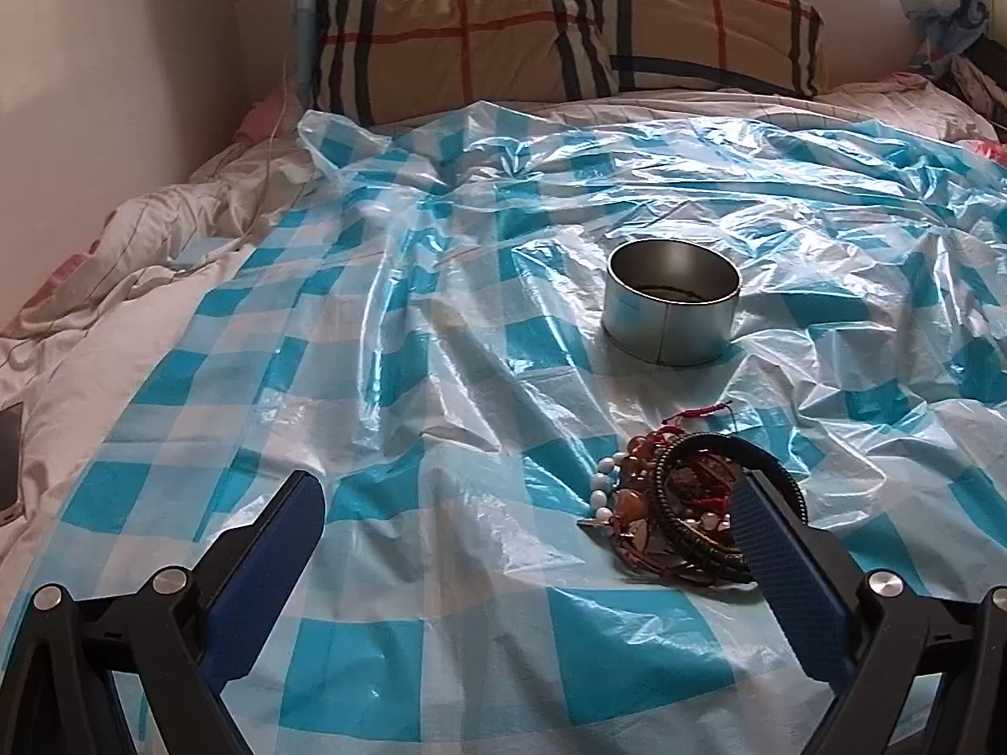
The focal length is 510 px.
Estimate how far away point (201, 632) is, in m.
0.057
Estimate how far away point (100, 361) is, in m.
0.319
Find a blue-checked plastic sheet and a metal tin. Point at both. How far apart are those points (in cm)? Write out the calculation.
Blue-checked plastic sheet: at (466, 667), depth ≈ 15.7 cm
Metal tin: at (697, 284), depth ≈ 38.4 cm
Offset in the image plane ≈ 22.9 cm
Depth offset = 38.4 − 15.7 = 22.7 cm
Total distance = √(offset in the image plane² + depth offset²) = √(22.9² + 22.7²) = 32.2 cm
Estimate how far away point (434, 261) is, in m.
0.483
